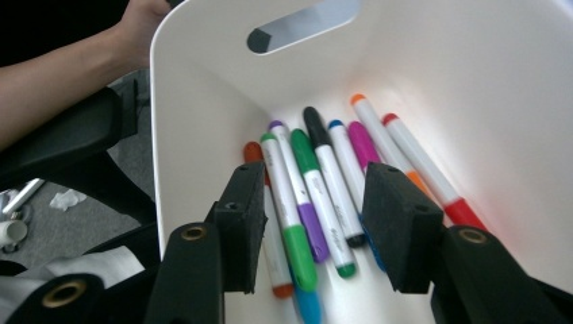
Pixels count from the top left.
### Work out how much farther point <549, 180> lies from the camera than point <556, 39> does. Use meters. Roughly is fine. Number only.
0.03

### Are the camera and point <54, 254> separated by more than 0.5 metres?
Yes

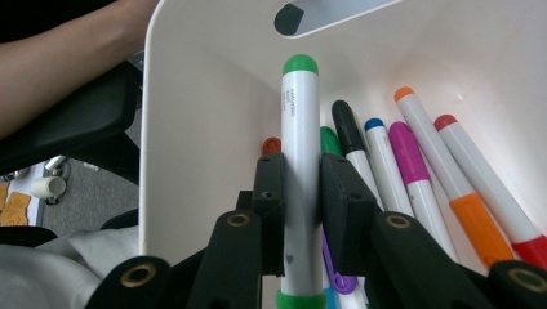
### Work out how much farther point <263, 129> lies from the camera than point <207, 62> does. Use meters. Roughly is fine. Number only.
0.06

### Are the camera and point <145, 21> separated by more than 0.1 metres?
Yes

